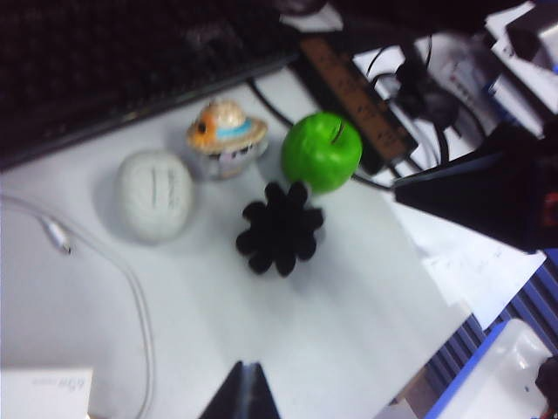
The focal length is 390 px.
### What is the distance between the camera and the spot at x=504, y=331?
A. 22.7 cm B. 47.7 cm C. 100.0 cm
B

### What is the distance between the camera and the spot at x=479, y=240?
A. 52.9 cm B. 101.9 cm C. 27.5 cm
A

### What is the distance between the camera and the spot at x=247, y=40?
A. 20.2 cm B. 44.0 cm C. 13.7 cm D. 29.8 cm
B

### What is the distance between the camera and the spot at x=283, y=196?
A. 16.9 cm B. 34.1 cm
B

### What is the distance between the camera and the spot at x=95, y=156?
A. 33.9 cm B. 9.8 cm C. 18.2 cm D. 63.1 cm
A

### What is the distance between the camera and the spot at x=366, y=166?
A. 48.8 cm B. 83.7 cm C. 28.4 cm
A

